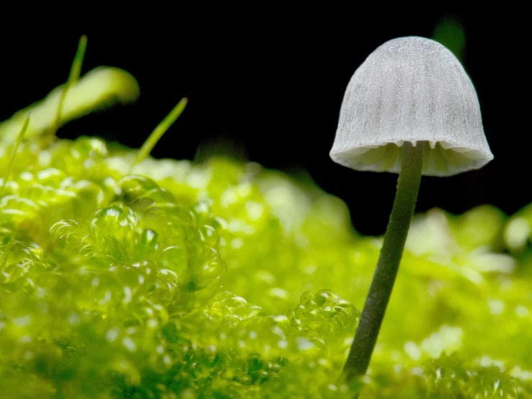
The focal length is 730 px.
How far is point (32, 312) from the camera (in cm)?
3.9
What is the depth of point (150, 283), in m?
0.043
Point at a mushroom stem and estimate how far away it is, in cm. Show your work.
Location: (386, 262)
Edges: (349, 381), (420, 141)
Size in pixels = sqrt((420 - 349)^2 + (381 - 141)^2) = 250 px
Real size: about 1.7 cm
Depth = focal length * real size / size in pixels = 730 * 1.7 / 250 = 5.0 cm
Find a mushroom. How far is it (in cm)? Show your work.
Location: (408, 143)
Edges: (362, 374), (425, 39)
Size in pixels = sqrt((425 - 362)^2 + (374 - 39)^2) = 341 px
Real size: about 2.2 cm
Depth = focal length * real size / size in pixels = 730 * 2.2 / 341 = 4.7 cm
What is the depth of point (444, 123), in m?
0.045
